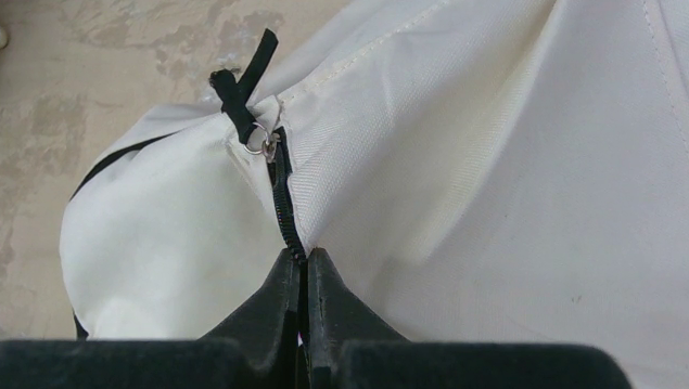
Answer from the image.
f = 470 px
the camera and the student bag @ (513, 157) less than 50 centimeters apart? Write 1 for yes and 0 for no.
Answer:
1
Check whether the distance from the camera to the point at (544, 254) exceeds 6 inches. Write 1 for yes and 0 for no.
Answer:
1
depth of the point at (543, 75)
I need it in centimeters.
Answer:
28.0 centimeters
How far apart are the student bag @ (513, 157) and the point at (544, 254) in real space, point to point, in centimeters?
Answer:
6.0 centimeters
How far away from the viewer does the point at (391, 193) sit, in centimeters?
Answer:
25.7 centimeters
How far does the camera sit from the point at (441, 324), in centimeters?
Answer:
29.6 centimeters
